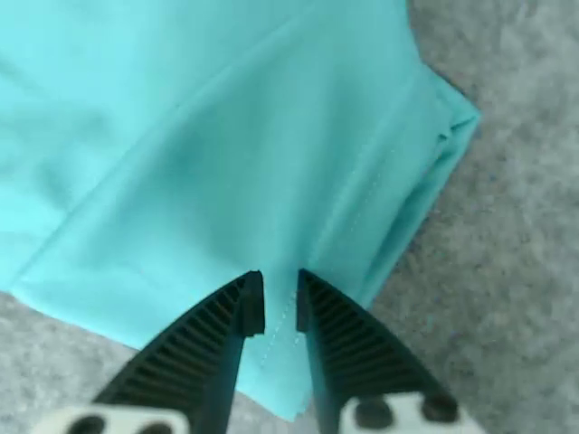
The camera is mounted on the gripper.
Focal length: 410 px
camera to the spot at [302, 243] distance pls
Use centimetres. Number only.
12.8
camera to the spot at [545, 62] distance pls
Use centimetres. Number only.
11.6
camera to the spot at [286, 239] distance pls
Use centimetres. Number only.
12.9
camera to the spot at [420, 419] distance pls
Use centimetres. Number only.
7.3
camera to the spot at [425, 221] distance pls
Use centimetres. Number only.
13.0
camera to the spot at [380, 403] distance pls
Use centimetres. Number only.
7.6
